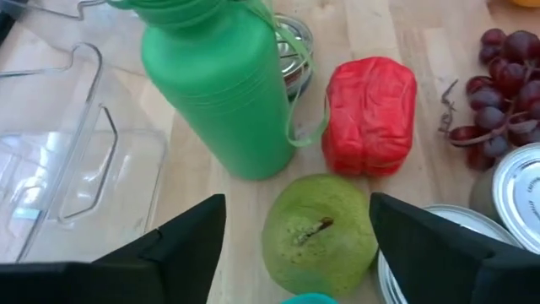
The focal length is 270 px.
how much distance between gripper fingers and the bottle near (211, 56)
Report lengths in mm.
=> approximately 76 millimeters
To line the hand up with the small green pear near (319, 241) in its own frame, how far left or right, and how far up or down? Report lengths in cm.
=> right 1.5 centimeters, down 3.9 centimeters
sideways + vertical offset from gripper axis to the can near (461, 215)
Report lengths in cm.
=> right 11.0 centimeters, down 3.9 centimeters
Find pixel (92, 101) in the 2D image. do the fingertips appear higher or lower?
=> lower
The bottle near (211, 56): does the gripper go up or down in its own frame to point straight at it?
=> up
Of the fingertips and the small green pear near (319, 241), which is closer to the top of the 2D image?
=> the fingertips
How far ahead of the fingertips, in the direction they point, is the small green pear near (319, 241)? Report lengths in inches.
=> approximately 1.0 inches
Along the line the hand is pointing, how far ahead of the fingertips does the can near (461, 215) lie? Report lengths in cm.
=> approximately 5.2 centimeters
